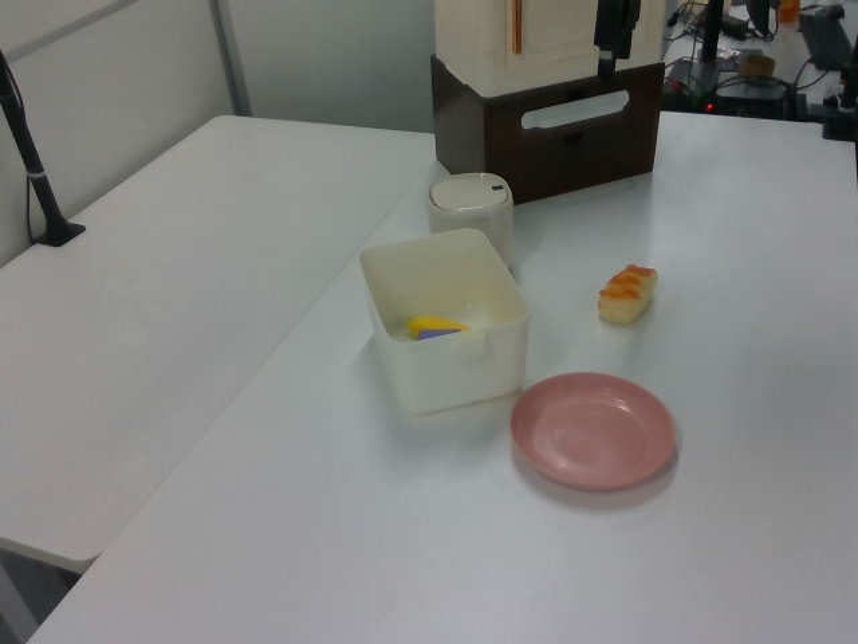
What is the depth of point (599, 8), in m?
1.010
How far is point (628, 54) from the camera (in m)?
1.135
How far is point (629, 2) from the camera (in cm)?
103.9
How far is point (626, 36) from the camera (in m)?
1.123
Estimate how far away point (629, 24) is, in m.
1.115
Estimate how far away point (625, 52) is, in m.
1.135
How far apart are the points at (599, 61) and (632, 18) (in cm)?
9.5
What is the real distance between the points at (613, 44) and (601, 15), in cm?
3.9
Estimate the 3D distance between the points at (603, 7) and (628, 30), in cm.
12.4
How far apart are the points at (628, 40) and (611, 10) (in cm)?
13.0
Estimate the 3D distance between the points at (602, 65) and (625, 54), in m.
0.101
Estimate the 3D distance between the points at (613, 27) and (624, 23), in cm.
3.4
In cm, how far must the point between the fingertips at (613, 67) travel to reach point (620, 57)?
4.4
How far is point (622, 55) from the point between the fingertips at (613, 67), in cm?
4.5
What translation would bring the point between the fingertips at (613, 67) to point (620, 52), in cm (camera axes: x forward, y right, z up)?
3.0, 1.6, 3.0
